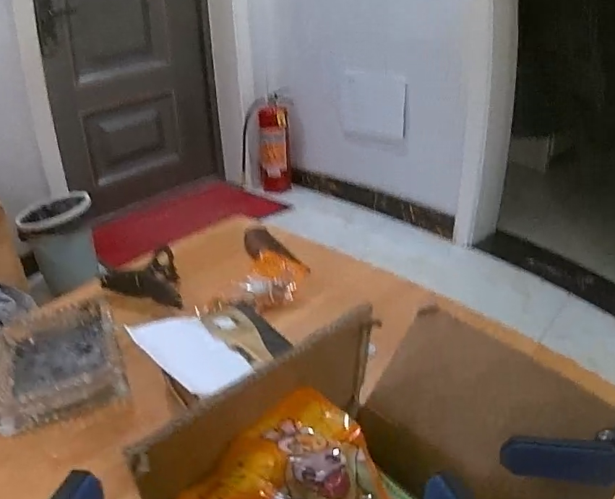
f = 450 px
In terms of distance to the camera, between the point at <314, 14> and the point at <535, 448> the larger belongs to the point at <314, 14>.
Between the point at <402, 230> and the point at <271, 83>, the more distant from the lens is the point at <271, 83>.
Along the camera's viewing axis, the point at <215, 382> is 1.0 feet out.
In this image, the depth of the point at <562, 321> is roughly 4.4 feet.
